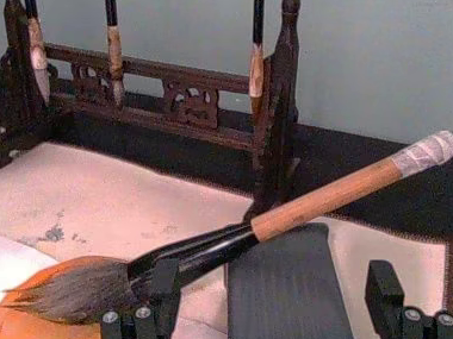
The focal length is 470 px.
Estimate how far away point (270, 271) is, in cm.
25.1
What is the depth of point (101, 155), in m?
0.447
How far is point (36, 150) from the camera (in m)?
0.455
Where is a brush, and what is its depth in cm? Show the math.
Location: (81, 293)
Endpoints: (34, 314), (448, 160)
Size in the image = √((448 − 34)² + (314 − 160)²) = 442 px
Actual size ≈ 23.0 cm
Distance from the camera = focal length × actual size ÷ size in the image = 470 × 23.0 ÷ 442 = 24.5 cm
